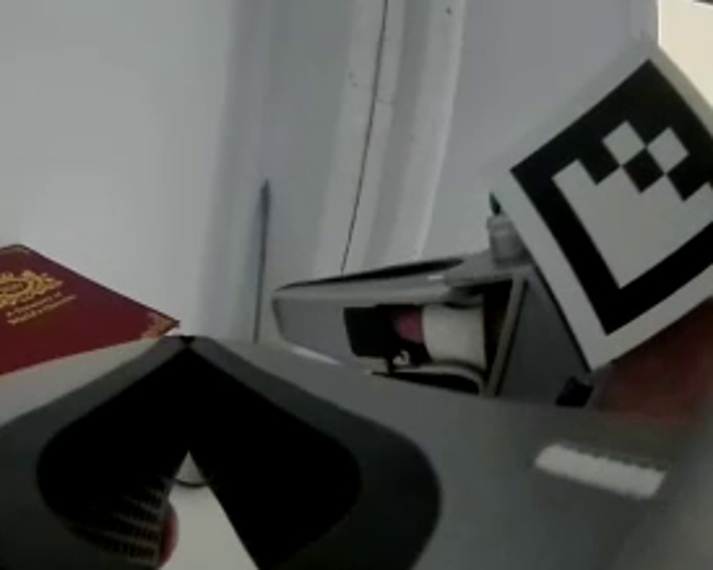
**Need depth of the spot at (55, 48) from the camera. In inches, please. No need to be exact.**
Approximately 14 in

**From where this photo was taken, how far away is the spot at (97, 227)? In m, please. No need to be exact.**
Approximately 0.57 m

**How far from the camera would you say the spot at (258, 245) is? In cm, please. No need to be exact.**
Approximately 137 cm

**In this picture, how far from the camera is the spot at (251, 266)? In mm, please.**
Approximately 1388 mm

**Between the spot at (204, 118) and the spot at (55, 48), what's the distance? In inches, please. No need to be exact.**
Approximately 19 in

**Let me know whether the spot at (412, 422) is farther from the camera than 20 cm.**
No

